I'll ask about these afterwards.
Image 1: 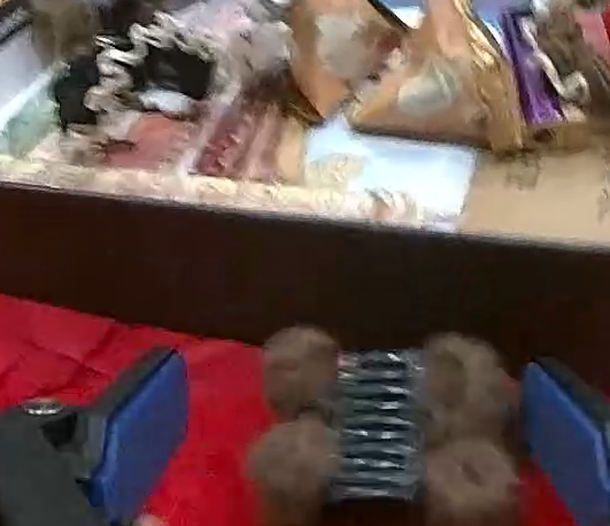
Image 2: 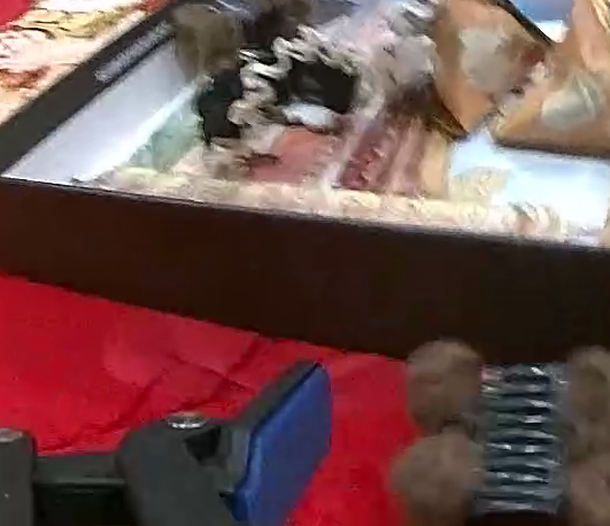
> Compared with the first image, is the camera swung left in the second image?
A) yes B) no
A
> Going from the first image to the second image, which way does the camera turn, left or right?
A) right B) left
B
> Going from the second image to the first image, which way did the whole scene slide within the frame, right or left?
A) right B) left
B
